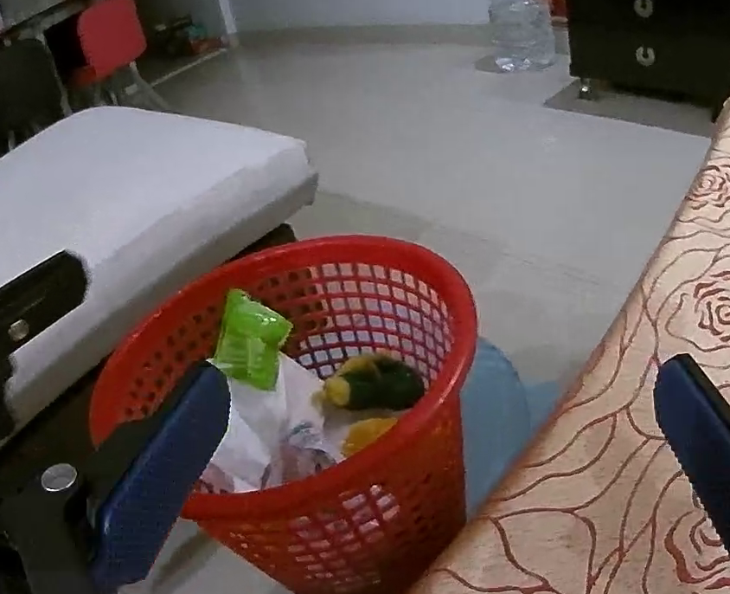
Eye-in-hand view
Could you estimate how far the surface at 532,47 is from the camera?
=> 1.67 meters
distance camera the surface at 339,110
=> 1.83 meters
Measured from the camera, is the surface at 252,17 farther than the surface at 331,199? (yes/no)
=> Yes
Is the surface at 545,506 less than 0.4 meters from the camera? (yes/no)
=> Yes
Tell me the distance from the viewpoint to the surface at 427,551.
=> 0.27 meters
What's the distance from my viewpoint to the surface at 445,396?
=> 0.20 meters
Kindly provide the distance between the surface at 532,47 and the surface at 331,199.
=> 0.97 meters
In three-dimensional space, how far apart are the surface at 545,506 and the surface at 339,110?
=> 1.78 meters
